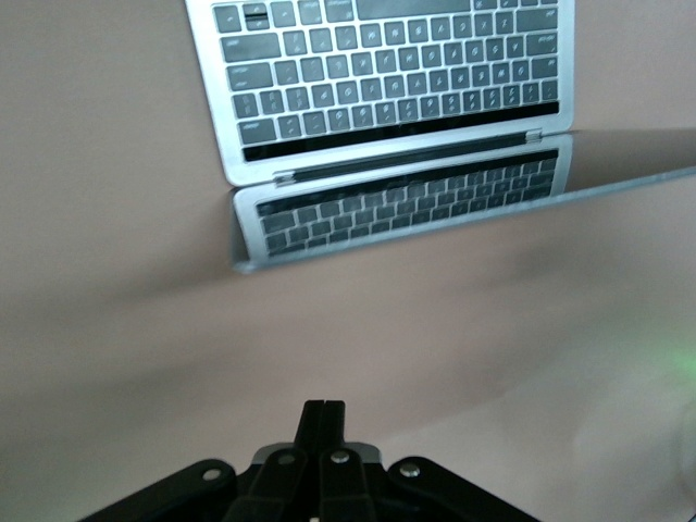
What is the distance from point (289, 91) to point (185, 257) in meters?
0.146

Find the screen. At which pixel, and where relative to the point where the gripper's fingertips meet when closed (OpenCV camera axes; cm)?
(402,208), offset (4.0, -9.5, 7.9)

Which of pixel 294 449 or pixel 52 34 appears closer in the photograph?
pixel 294 449

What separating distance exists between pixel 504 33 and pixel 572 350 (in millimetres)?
327

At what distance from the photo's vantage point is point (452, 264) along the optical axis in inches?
15.25

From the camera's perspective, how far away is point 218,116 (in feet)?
0.974

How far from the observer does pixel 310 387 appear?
38.0 cm

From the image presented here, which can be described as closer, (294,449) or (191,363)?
(294,449)

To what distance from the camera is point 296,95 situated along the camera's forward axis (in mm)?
307

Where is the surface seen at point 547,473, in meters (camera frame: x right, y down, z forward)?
(0.234, 0.248, 0.498)

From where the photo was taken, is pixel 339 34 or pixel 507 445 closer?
pixel 339 34

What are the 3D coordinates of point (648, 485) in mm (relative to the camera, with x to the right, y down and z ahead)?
(397, 294, 559)

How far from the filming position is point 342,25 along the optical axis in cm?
30.4

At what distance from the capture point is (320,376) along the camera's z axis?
1.245ft

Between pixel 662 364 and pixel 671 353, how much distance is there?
1.6cm

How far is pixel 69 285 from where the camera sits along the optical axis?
0.304 metres

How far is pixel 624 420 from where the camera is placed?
1.677 feet

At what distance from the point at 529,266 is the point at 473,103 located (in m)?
0.167

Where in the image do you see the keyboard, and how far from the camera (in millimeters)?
(392, 77), 322 millimeters
